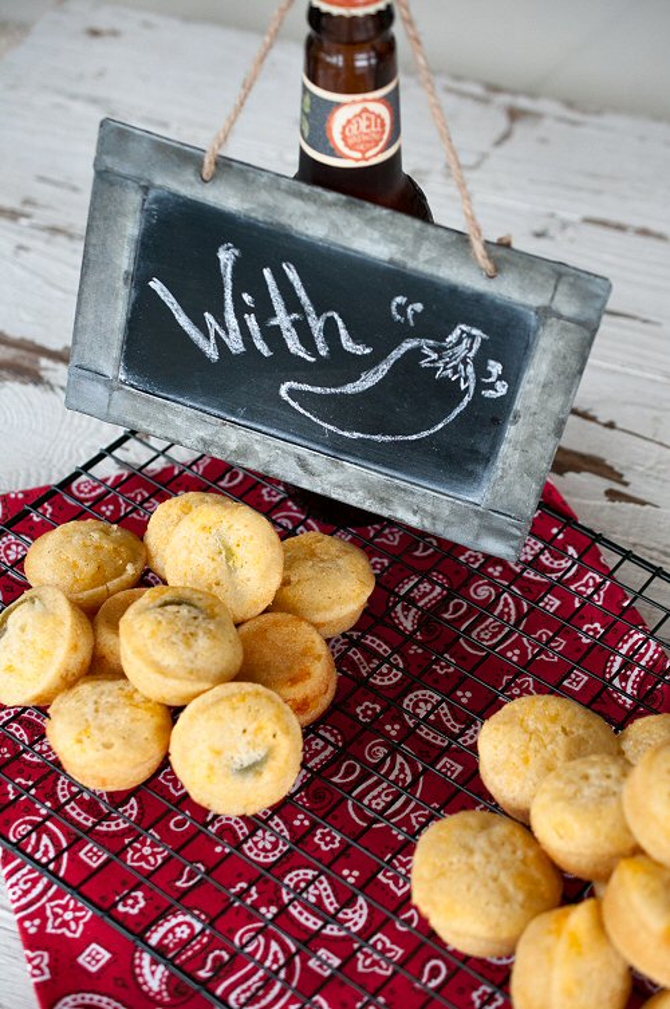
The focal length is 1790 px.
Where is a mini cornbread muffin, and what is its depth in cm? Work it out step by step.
Location: (481, 882)
Edges: (422, 834), (529, 921)
Apparent size = sqrt((529 - 422)**2 + (921 - 834)**2) = 138 px
Real size ~ 4.1 cm
Distance = focal length * real size / apparent size = 1790 * 4.1 / 138 = 53.2 cm
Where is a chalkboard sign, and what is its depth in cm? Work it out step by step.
Location: (324, 342)
Edges: (87, 249), (562, 426)
Apparent size = sqrt((562 - 87)**2 + (426 - 249)**2) = 507 px
Real size ~ 16.6 cm
Distance = focal length * real size / apparent size = 1790 * 16.6 / 507 = 58.6 cm
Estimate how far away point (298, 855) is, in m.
0.573
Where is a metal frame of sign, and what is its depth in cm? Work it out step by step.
Location: (363, 236)
Edges: (86, 236), (560, 425)
Apparent size = sqrt((560 - 86)**2 + (425 - 236)**2) = 510 px
Real size ~ 16.5 cm
Distance = focal length * real size / apparent size = 1790 * 16.5 / 510 = 57.9 cm
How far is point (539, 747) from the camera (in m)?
0.551
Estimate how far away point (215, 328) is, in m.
0.600
